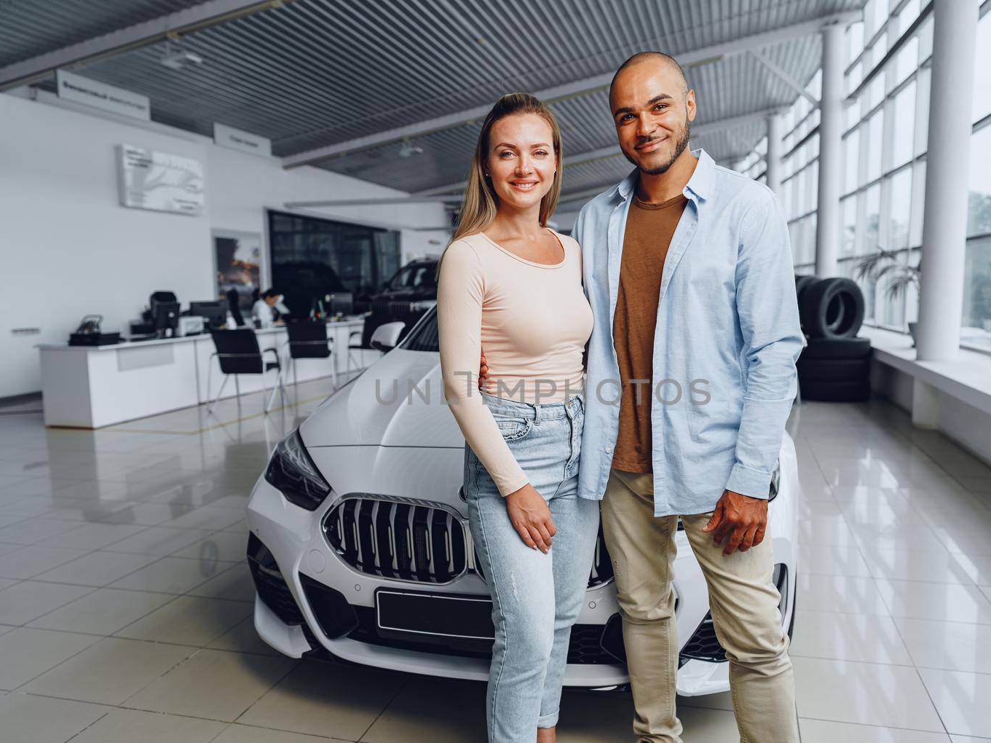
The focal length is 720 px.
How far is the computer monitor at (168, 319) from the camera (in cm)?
678.9
